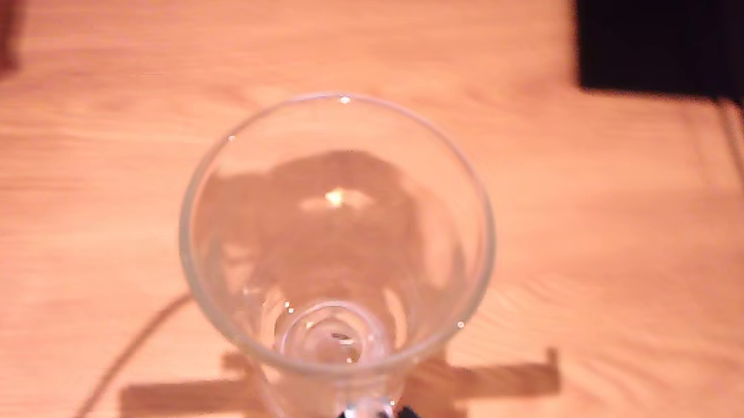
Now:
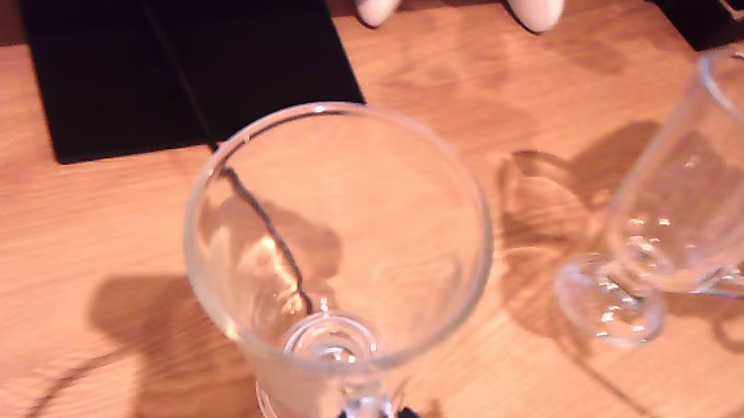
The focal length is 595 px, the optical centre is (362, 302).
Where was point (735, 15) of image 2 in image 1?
out of view
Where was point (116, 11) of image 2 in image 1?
out of view
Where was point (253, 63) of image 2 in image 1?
out of view
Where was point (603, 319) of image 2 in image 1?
out of view
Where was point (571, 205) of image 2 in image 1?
out of view
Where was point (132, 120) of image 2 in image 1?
[656, 63]
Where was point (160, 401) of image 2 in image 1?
[635, 354]
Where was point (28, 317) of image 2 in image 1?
[532, 235]
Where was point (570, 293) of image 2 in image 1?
out of view
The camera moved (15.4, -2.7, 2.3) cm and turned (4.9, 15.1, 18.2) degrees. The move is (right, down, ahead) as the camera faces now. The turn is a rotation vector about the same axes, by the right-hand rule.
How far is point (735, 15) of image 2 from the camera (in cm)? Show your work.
Match in image 1: out of view, so can't triangulate
Estimated depth ~ 44.9 cm
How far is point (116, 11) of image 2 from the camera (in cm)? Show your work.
Match in image 1: out of view, so can't triangulate
Estimated depth ~ 35.9 cm
